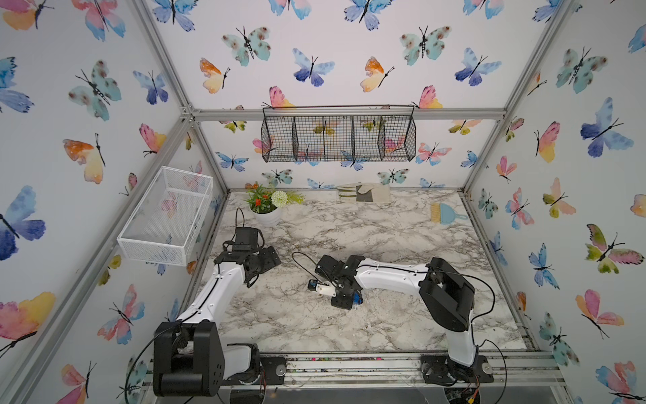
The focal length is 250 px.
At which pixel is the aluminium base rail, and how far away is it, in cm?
(239, 365), 59.6 cm
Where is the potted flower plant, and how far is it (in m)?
(265, 204), 0.986 m
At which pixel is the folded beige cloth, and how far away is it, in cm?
(369, 192), 122.3 cm
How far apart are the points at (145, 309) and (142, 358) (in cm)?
45.9
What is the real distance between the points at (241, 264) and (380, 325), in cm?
51.4
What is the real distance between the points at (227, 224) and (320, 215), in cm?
40.6
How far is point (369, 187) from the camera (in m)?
1.245
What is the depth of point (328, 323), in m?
0.847
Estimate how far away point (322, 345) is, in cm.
80.6
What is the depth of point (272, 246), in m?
0.825
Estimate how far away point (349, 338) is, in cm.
81.8
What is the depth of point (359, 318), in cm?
85.7
